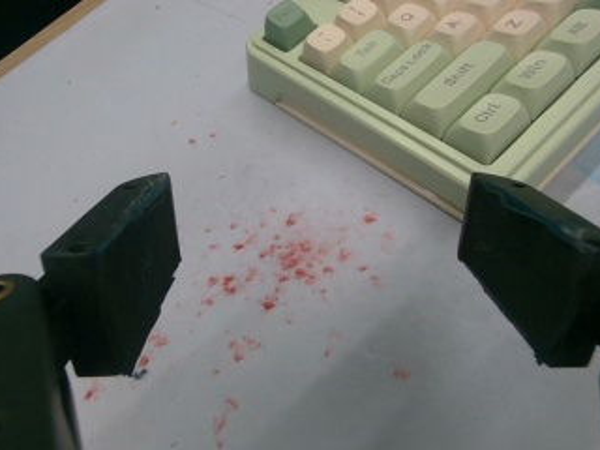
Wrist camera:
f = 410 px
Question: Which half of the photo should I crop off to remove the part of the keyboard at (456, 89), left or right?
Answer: right

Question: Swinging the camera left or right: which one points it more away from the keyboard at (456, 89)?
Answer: left

